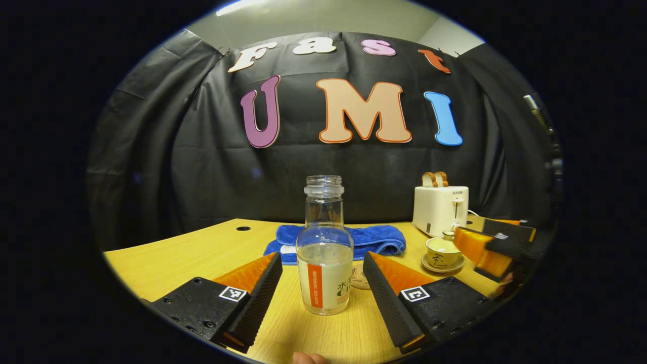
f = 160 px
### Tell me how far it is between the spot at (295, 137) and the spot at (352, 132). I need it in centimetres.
21.9 centimetres

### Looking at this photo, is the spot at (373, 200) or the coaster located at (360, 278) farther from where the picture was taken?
the spot at (373, 200)

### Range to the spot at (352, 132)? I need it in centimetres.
56.6 centimetres

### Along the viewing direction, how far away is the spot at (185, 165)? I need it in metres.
0.640 metres

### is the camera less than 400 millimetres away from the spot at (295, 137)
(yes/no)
no

